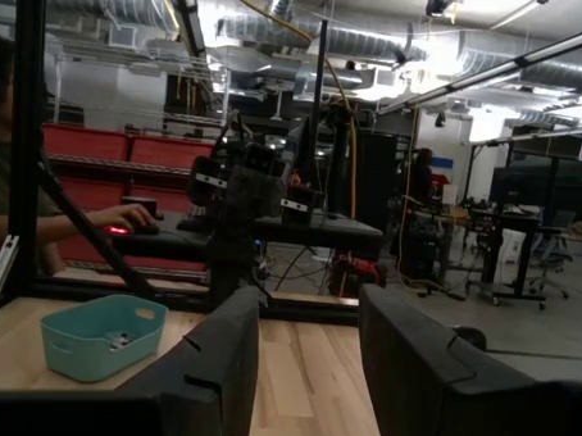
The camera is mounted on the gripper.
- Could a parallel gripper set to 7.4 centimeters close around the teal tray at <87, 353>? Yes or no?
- no
